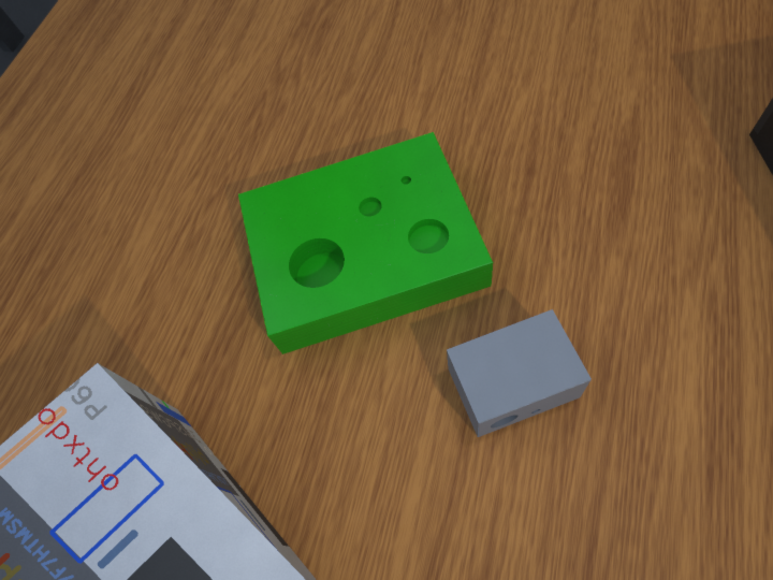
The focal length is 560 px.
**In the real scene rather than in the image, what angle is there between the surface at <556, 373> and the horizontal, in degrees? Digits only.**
0

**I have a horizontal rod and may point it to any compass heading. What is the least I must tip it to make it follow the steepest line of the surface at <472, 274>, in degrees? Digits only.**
89

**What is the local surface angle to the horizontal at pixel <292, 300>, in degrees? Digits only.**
0

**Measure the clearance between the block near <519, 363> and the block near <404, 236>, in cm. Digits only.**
4

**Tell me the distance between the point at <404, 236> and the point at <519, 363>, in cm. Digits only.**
10

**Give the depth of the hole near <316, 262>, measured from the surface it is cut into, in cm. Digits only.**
2

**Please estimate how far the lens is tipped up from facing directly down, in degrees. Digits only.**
28

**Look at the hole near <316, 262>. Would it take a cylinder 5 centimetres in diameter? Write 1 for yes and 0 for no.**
0

